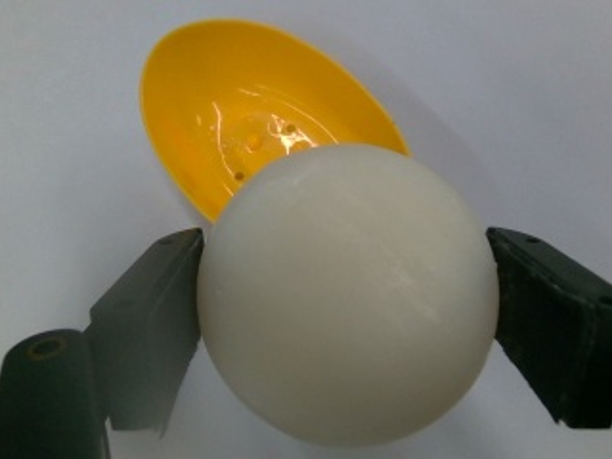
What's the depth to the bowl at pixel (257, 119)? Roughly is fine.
Roughly 19 cm
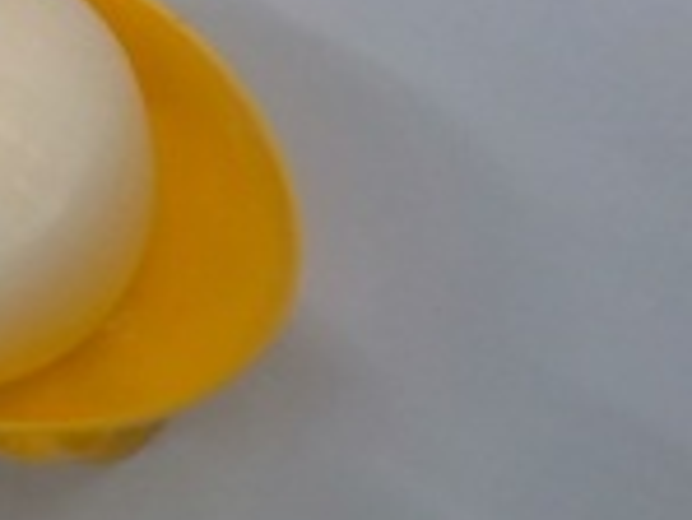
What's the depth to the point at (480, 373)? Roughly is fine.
Roughly 19 cm
